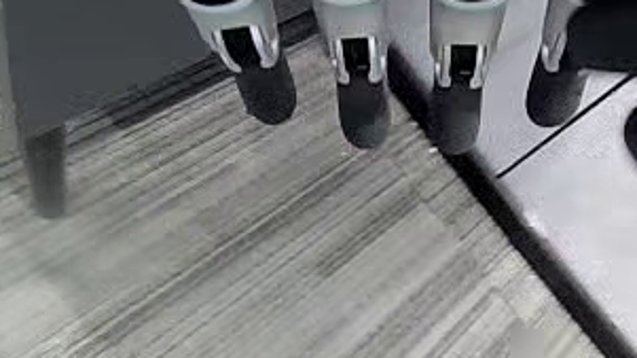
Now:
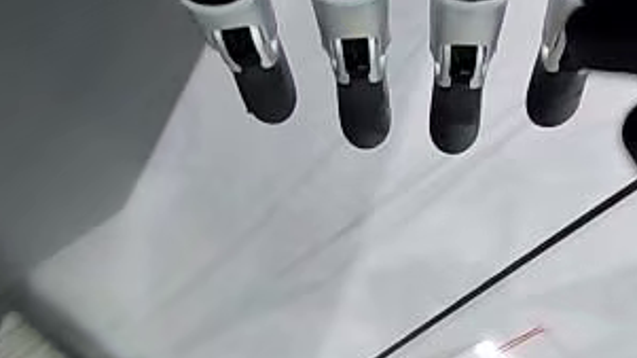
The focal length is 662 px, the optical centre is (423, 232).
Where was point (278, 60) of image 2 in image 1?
on the gripper
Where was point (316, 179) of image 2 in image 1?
out of view
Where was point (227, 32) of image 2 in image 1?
on the gripper
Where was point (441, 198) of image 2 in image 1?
out of view
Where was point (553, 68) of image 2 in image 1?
on the gripper
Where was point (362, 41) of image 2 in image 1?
on the gripper
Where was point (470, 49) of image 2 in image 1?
on the gripper
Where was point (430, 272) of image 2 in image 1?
out of view
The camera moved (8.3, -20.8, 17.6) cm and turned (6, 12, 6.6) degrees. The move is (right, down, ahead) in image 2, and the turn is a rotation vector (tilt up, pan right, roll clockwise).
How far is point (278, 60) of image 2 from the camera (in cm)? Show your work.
In image 1: it moves with the camera, so can't triangulate
Depth ≈ 14.9 cm
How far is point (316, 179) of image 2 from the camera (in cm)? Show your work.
In image 1: out of view, so can't triangulate
Depth ≈ 41.2 cm
